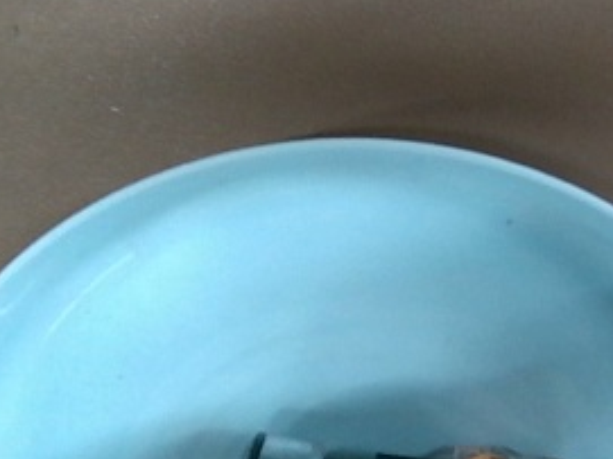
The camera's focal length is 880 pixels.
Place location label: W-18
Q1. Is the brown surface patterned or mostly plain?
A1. Mostly plain, with a few tiny specks

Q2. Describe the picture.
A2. A close view from above shows part of a round, glossy light blue plate on a brown surface, with dark and orange bits of something just visible at the bottom edge.

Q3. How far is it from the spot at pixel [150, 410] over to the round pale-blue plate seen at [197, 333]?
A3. 21mm

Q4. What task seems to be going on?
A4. It's not clear, but the camera may be positioned over the plate to pick up or place something.

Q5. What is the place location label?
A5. W-18

